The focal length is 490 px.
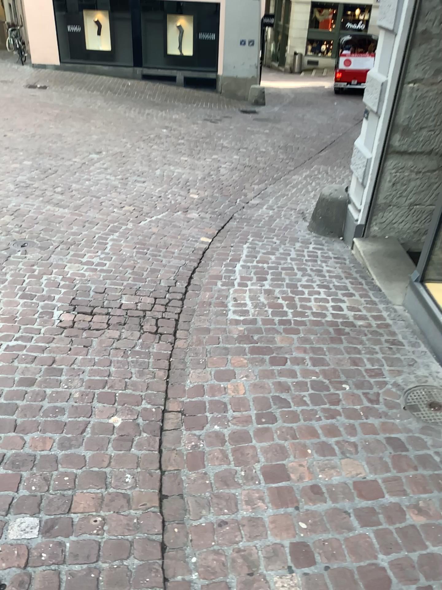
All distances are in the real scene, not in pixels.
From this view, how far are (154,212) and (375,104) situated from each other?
222cm

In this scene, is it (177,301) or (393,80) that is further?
(393,80)

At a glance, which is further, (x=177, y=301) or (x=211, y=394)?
(x=177, y=301)

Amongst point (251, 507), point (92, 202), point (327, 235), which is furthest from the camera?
point (92, 202)

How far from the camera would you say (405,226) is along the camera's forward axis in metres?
4.10

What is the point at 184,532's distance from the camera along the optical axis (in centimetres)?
164

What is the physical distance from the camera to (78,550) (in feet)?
5.09

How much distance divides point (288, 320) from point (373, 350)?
1.76 feet

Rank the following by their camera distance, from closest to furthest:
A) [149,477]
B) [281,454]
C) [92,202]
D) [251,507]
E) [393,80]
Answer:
1. [251,507]
2. [149,477]
3. [281,454]
4. [393,80]
5. [92,202]

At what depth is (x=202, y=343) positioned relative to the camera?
8.93ft

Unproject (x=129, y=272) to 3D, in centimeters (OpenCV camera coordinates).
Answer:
(-66, -12, 353)

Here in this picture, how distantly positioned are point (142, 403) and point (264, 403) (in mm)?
561

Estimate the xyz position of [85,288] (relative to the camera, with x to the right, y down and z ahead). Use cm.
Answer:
(-89, 0, 323)

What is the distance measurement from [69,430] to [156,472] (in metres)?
0.43

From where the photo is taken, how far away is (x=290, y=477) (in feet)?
6.08

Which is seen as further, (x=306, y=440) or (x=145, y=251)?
(x=145, y=251)

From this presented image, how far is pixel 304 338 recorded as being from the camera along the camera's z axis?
2.78 metres

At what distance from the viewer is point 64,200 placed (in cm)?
478

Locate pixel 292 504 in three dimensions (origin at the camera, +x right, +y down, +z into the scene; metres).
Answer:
(0.26, 0.77, 1.74)

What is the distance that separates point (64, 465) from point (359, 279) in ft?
8.11

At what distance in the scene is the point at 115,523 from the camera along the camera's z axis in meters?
1.65

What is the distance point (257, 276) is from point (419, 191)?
1554 millimetres

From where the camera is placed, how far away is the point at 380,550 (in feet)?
5.20
